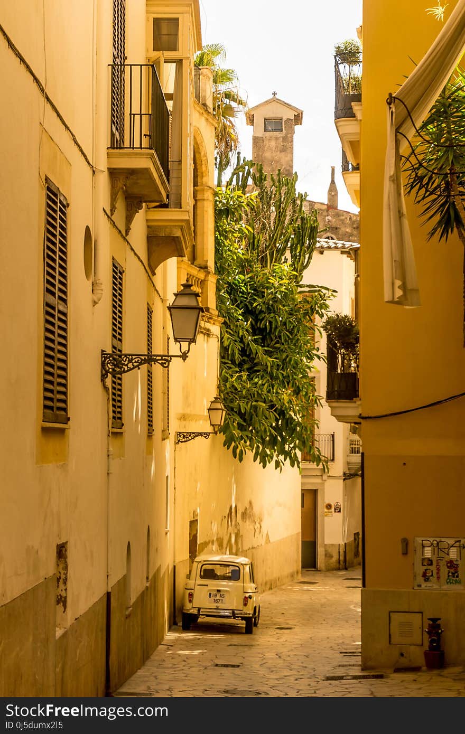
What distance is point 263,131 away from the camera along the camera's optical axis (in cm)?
4691

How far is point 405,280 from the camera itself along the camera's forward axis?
960 centimetres

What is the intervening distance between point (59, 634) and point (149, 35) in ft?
32.6

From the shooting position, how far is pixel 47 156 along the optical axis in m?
7.57

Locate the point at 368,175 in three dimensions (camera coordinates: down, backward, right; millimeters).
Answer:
(-2819, -14688, 1997)

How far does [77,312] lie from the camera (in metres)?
8.97

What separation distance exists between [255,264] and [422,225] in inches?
606

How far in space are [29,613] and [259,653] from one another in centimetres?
1013

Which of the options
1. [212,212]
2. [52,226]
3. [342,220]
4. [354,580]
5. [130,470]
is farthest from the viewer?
[342,220]

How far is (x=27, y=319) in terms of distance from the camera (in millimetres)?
6852

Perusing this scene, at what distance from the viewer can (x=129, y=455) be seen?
502 inches

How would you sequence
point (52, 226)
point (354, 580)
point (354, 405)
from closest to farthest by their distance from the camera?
point (52, 226) → point (354, 405) → point (354, 580)

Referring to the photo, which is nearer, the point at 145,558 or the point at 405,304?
the point at 405,304

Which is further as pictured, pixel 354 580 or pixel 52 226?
pixel 354 580

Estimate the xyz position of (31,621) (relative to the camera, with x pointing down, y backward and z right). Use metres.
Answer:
(1.73, -6.81, -1.37)

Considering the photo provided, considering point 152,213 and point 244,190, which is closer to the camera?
point 152,213

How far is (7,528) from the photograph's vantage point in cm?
624

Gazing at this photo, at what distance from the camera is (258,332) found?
26.9 metres

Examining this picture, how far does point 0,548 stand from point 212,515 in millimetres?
17848

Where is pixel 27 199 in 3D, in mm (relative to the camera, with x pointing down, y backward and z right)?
(-1154, -6883, -1412)

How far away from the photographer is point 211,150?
2398cm

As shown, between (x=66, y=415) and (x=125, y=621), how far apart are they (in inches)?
185
